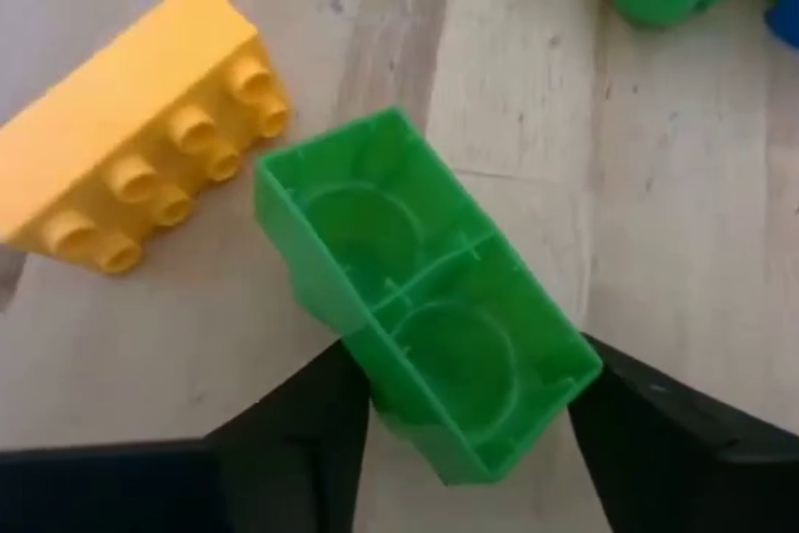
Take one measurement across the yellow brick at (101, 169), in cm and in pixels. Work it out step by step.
Real span ≈ 6.3 cm
Edge pixels: (4, 244), (263, 46)
Span in pixels = √((263 − 4)² + (244 − 46)²) = 326 px
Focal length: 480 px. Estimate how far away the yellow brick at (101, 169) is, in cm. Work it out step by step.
Distance = focal length × real span / span in pixels = 480 × 6.3 / 326 = 9.3 cm
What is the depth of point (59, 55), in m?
0.131
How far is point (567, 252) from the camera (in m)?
0.125
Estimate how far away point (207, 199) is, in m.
0.124
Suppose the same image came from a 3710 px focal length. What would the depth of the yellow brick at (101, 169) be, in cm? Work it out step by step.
Distance = focal length × real span / span in pixels = 3710 × 6.3 / 326 = 71.7 cm
